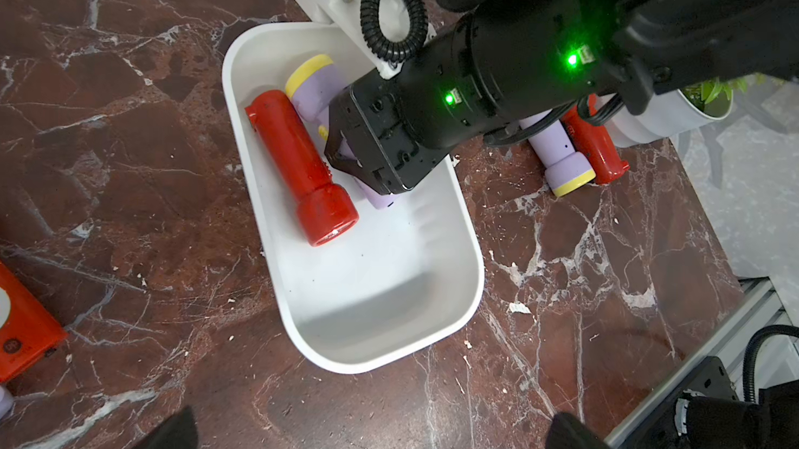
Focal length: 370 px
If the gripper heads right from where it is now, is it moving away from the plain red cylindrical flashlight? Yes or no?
Yes.
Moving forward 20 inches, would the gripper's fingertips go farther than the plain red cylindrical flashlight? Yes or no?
Yes.
